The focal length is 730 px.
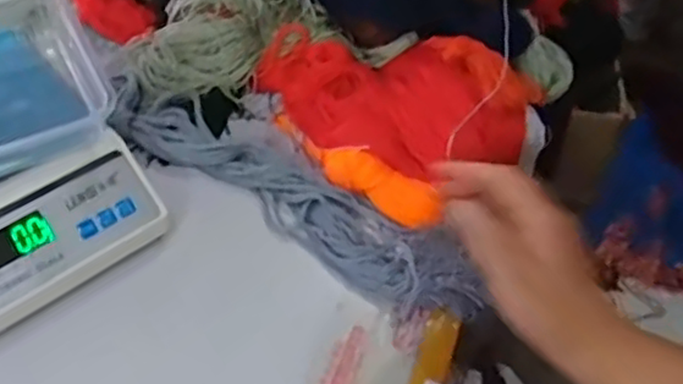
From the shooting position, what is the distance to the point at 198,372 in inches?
20.39

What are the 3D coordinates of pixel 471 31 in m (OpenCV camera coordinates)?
(0.103, -0.128, 0.582)

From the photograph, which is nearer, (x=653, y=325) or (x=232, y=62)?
(x=232, y=62)

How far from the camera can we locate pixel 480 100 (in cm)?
56.6

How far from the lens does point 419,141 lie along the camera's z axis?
0.571 m

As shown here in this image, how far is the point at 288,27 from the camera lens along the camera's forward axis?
0.616 m

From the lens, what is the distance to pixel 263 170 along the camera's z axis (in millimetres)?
608

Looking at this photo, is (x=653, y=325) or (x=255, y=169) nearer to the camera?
(x=255, y=169)

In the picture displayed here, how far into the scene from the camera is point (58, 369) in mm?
500

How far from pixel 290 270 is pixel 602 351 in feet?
0.759

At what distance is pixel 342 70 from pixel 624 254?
892 millimetres

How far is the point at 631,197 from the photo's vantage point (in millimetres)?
1292

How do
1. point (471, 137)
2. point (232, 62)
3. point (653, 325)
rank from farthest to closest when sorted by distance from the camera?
point (653, 325), point (232, 62), point (471, 137)

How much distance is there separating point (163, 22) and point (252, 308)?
0.917 feet

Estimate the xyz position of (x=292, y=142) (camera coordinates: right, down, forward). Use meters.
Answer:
(-0.044, -0.044, 0.642)

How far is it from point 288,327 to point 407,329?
86mm

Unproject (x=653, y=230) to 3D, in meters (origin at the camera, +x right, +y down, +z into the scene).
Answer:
(0.539, 0.066, 1.299)

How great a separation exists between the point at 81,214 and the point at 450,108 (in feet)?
0.965

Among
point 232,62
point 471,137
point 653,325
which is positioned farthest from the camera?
point 653,325

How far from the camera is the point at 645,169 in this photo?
4.145 feet

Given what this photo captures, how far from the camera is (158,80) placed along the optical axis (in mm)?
646

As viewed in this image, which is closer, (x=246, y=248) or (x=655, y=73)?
(x=246, y=248)

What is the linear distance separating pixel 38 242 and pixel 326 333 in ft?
0.721
